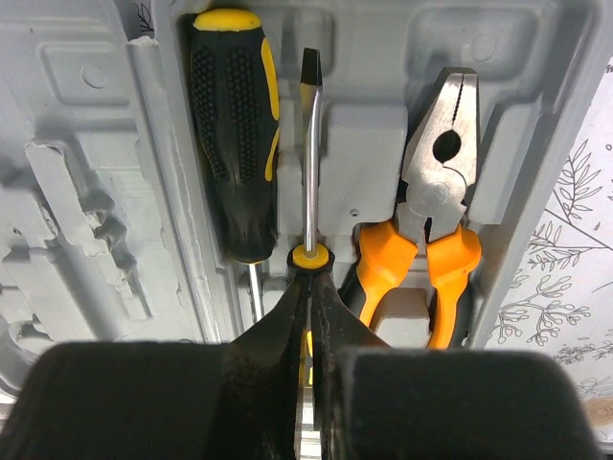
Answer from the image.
Query: If you numbered the slim screwdriver located at column 308, row 255 and the orange-handled pliers located at column 431, row 220 from left to right, which would get number 1: the slim screwdriver located at column 308, row 255 or the orange-handled pliers located at column 431, row 220?
Result: the slim screwdriver
Query: If the slim screwdriver located at column 308, row 255 slid into the orange-handled pliers located at column 431, row 220, which way would the orange-handled pliers located at column 431, row 220 get knocked from the camera's view, right or left?
Result: right
